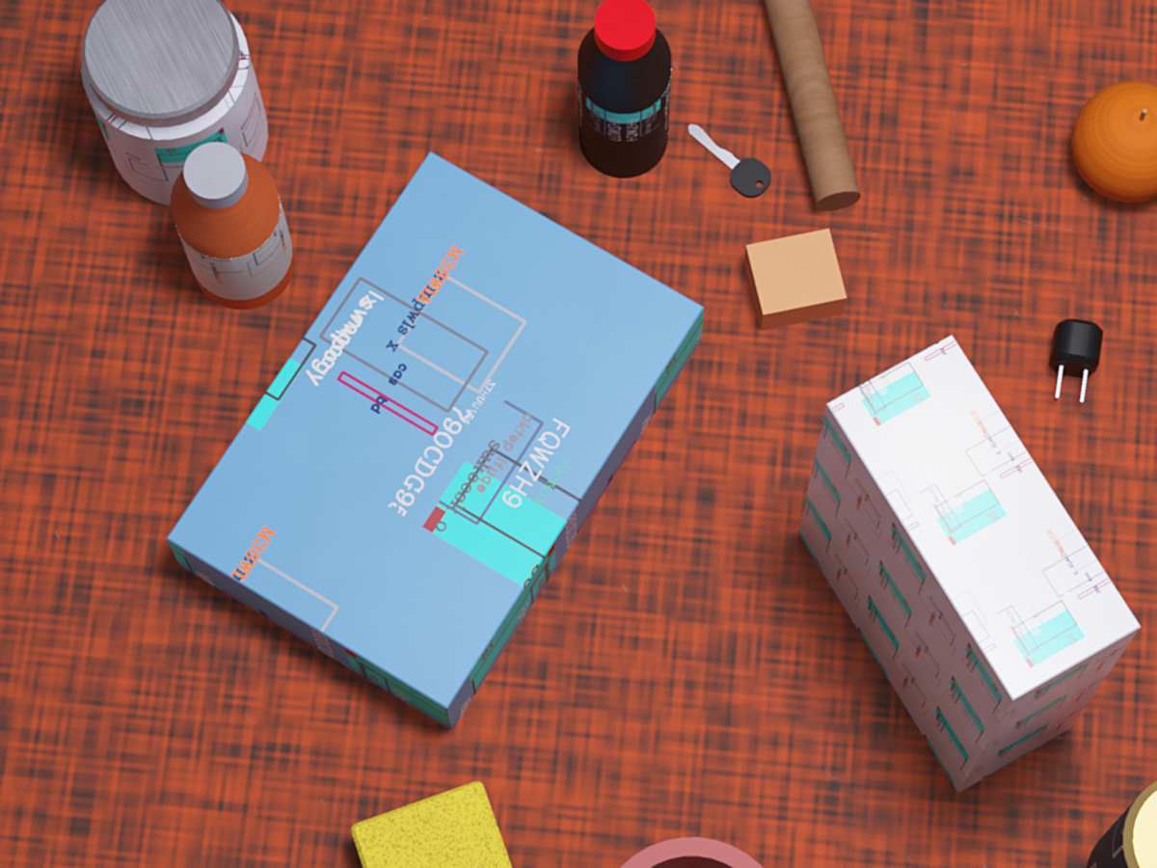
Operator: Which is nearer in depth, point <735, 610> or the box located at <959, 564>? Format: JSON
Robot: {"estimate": "box located at <959, 564>"}
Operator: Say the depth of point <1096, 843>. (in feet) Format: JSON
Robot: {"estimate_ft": 4.8}
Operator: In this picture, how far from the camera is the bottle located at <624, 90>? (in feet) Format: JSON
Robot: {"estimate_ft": 4.8}
